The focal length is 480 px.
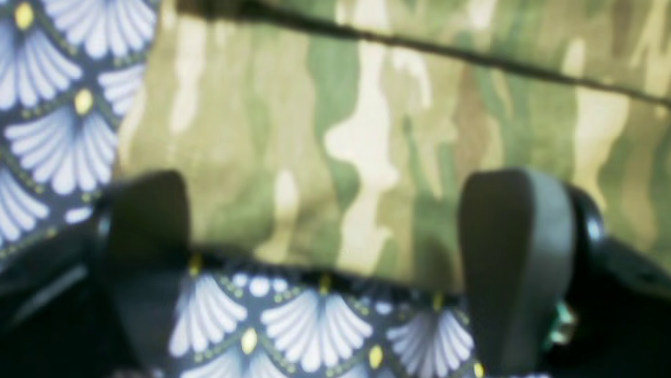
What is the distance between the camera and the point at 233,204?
0.452ft

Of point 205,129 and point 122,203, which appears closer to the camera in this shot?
point 122,203

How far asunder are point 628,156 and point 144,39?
16.4cm

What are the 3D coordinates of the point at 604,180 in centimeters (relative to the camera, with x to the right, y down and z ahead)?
(9.2, -0.3, 16.7)

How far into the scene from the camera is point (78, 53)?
138mm

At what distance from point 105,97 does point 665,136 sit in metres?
0.187

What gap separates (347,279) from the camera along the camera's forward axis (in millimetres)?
144

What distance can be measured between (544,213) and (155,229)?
71 millimetres

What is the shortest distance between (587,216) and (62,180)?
5.01 inches

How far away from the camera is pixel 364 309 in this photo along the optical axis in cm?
14.3

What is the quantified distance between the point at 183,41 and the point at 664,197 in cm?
17.0

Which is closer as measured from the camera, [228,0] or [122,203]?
[122,203]

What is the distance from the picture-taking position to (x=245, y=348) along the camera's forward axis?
0.438ft

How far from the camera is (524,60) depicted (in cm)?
16.7

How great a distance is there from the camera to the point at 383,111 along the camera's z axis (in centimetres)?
15.3

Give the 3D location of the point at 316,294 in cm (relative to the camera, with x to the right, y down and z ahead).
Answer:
(-0.6, 3.1, 14.1)

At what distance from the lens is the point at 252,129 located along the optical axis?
5.64 inches

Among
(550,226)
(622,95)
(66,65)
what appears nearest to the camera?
(550,226)

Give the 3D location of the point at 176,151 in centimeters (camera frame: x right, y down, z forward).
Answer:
(-4.5, -1.0, 13.7)

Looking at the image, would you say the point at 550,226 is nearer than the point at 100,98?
Yes

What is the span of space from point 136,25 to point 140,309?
0.092m

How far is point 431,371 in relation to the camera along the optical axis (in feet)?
0.475

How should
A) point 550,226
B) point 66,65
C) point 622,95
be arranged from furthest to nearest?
point 622,95
point 66,65
point 550,226
